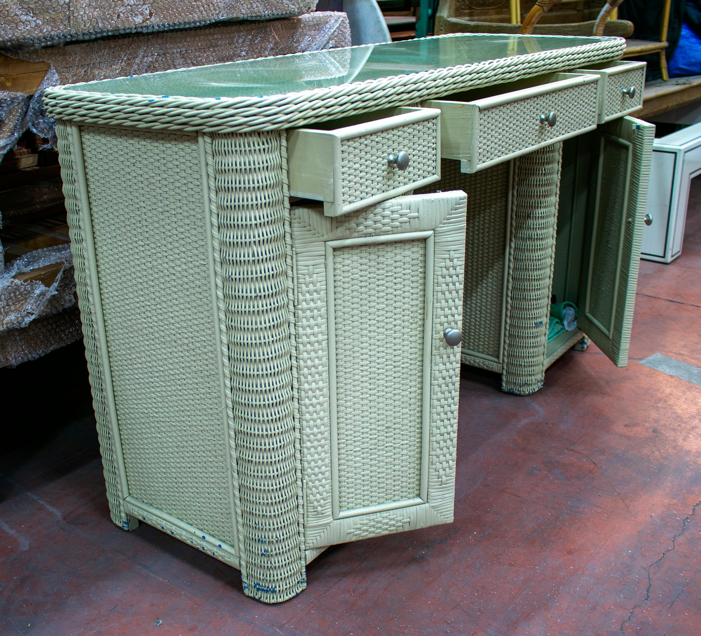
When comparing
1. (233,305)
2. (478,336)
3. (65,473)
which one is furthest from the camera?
(478,336)

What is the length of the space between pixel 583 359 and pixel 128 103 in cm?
168

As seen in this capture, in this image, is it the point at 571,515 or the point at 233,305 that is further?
the point at 571,515

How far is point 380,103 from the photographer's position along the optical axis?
3.92 ft

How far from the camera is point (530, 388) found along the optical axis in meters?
2.07

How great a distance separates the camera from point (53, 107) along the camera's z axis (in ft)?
3.96

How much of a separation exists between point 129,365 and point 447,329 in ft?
2.02

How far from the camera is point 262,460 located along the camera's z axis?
1.23 metres

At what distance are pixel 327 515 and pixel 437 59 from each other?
1019 millimetres

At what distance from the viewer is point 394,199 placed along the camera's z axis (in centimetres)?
120

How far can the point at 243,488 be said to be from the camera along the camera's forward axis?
1.26 meters

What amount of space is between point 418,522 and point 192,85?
3.07ft

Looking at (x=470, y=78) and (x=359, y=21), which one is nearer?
(x=470, y=78)

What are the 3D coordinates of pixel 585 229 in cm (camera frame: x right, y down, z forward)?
(73, -28, 221)

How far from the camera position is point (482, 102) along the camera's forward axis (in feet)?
4.32

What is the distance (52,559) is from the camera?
1453 mm

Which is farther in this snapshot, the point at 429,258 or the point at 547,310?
the point at 547,310

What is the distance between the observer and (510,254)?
1969 millimetres

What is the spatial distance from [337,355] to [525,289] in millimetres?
894

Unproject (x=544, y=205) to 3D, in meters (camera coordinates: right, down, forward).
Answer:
(0.52, -0.30, 1.89)

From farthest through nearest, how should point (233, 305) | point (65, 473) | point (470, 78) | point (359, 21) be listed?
point (359, 21) → point (65, 473) → point (470, 78) → point (233, 305)

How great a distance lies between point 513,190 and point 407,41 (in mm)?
588

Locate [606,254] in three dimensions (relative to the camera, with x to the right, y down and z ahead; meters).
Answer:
(0.74, -0.18, 2.05)
